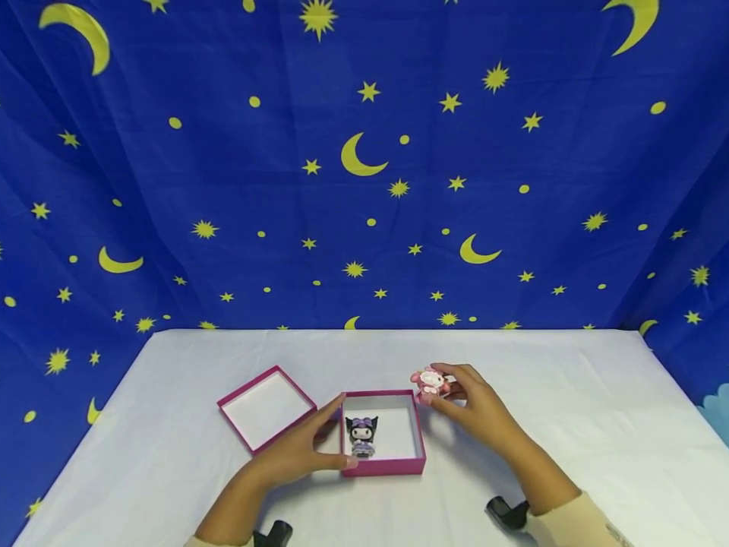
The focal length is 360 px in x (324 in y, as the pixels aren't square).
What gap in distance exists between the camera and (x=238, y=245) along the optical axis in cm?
61.5

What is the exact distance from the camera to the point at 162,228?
1.865ft

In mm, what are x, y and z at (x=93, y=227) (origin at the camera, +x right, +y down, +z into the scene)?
(-431, -82, 555)

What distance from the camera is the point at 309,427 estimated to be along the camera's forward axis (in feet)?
1.660

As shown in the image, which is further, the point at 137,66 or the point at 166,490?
the point at 166,490

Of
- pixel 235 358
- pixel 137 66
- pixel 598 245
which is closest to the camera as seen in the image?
pixel 137 66

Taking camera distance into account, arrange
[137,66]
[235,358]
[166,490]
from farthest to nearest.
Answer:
1. [235,358]
2. [166,490]
3. [137,66]

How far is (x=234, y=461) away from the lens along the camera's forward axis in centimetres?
54.4

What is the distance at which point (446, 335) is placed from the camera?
74.2 cm

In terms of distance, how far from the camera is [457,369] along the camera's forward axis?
0.527m

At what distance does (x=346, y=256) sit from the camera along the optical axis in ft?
2.145

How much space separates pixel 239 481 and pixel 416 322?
0.448 metres

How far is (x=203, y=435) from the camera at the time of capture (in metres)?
0.568

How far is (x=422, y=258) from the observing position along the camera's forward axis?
2.141 feet

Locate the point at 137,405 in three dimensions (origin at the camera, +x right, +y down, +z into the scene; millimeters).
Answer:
(-400, 259, 617)

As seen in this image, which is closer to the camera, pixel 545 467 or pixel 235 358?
pixel 545 467

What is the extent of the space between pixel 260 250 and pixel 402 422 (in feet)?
1.323

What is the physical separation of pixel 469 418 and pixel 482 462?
122 mm

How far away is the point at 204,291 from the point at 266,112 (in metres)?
0.384

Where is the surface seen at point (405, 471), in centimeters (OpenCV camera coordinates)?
(5.9, 31.6, 51.9)

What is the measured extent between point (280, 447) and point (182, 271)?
376 millimetres

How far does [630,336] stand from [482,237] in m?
0.414

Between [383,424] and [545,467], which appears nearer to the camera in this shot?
[545,467]
